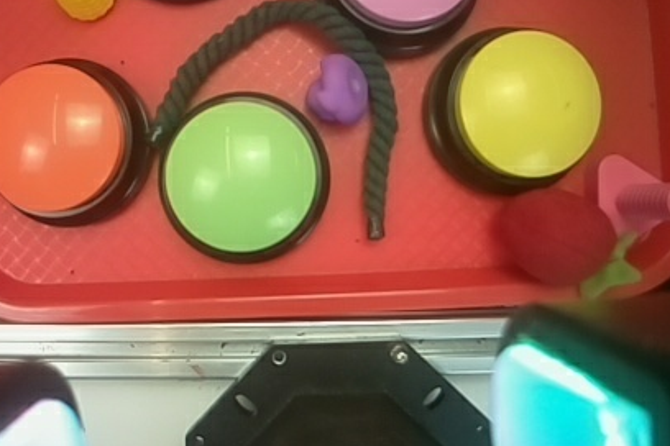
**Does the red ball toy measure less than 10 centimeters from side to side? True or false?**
True

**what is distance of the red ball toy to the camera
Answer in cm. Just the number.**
25.0

